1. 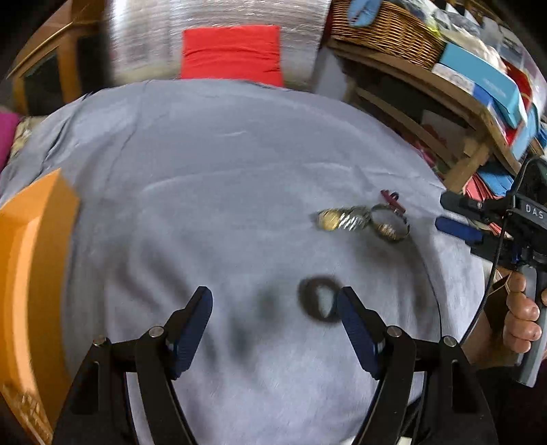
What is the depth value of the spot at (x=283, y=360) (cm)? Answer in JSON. {"value_cm": 15.5}
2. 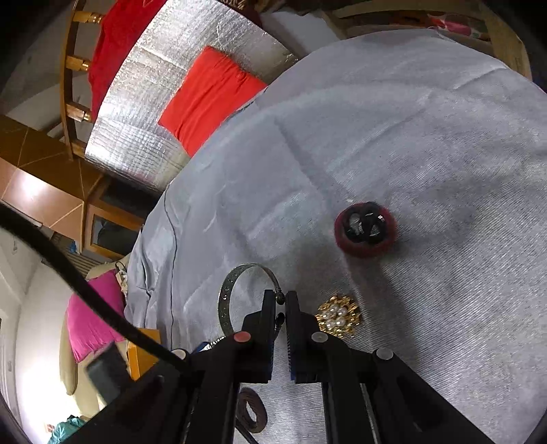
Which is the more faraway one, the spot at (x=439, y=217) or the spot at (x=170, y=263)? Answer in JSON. {"value": "spot at (x=170, y=263)"}
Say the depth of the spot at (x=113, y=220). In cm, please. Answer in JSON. {"value_cm": 83.6}
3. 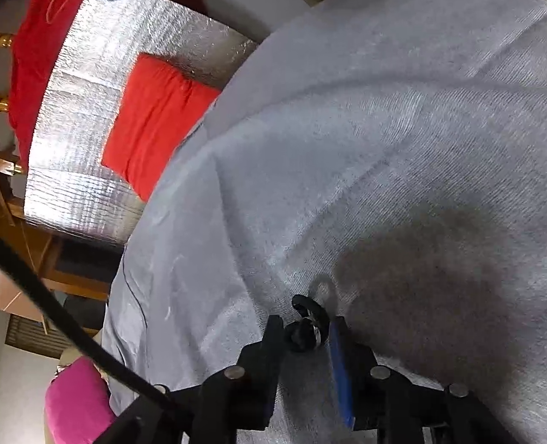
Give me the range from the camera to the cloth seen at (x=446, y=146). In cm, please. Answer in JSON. {"value_cm": 10.0}
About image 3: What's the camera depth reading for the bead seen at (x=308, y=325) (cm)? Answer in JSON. {"value_cm": 13.0}
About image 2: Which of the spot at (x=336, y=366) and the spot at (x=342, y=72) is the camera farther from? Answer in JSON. {"value": "spot at (x=342, y=72)"}
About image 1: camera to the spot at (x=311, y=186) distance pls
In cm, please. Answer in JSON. {"value_cm": 27.9}
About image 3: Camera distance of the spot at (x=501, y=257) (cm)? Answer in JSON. {"value_cm": 7.0}
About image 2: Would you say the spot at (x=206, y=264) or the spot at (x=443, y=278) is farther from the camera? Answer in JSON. {"value": "spot at (x=206, y=264)"}
